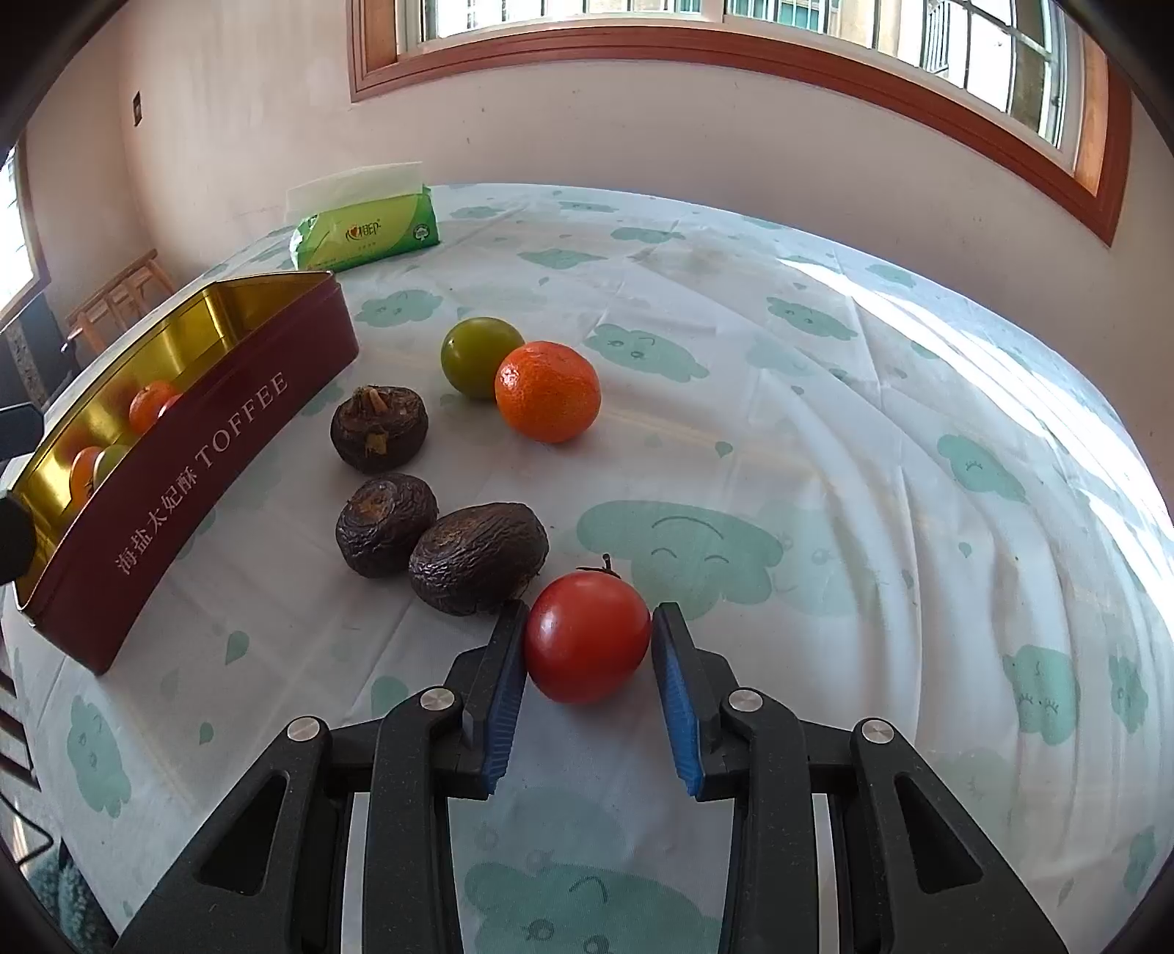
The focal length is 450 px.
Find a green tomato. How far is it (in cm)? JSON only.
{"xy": [475, 349], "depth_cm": 17.4}
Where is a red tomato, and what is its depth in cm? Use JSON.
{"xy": [588, 627], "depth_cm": 9.8}
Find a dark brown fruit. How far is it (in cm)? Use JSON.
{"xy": [475, 558], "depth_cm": 10.9}
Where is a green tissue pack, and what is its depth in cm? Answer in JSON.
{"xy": [393, 216], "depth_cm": 30.5}
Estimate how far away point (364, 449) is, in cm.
15.4
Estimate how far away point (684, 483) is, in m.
0.165
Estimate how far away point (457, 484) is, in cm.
16.3
